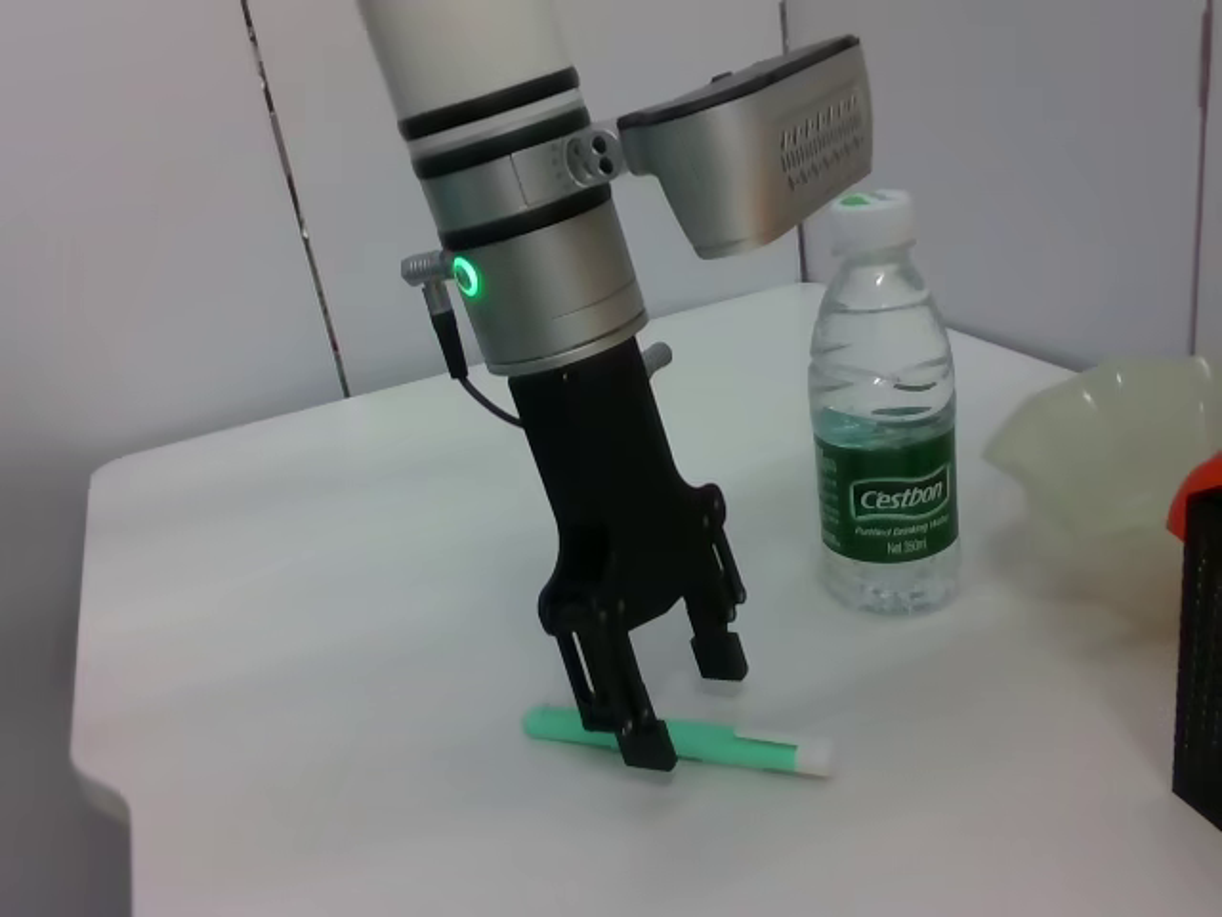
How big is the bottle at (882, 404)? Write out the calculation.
Physical size ~ 17.8 cm
Edges: (875, 193), (889, 614)
Size in pixels = sqrt((889 - 875)**2 + (614 - 193)**2) = 421 px
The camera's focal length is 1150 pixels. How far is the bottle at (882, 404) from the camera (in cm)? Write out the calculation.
Distance = focal length * physical size / size in pixels = 1150 * 17.8 / 421 = 48.6 cm
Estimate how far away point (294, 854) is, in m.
0.423
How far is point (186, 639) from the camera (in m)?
0.580
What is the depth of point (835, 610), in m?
0.522
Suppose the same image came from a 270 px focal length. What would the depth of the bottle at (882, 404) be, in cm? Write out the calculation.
Distance = focal length * physical size / size in pixels = 270 * 17.8 / 421 = 11.4 cm
